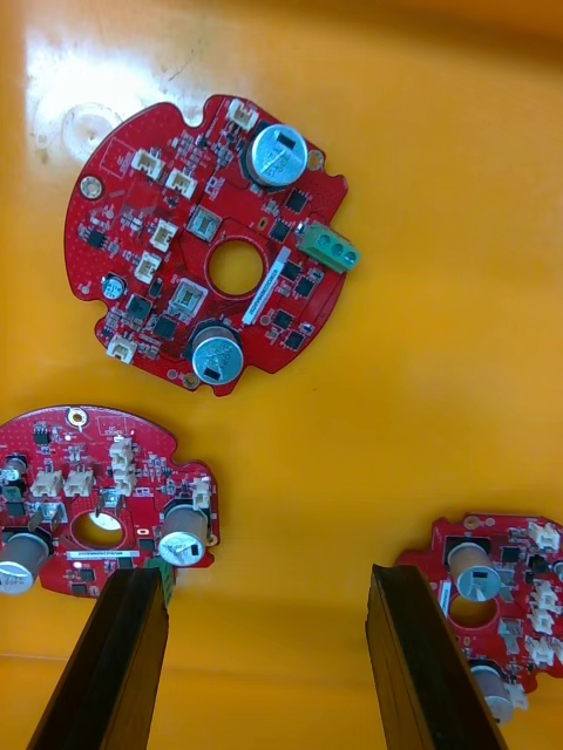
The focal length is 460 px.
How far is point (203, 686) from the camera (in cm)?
20.4
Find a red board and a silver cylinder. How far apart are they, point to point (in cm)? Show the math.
Red board: pixel (128, 209), depth ~ 14.1 cm
Silver cylinder: pixel (20, 560), depth ~ 16.2 cm
Difference in the image plane ~ 12.6 cm
Depth difference = 16.2 - 14.1 = 2.1 cm
Total distance = sqrt(difference in the image plane**2 + depth difference**2) = sqrt(12.6**2 + 2.1**2) = 12.8 cm
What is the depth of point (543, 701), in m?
0.207
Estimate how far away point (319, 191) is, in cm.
15.0
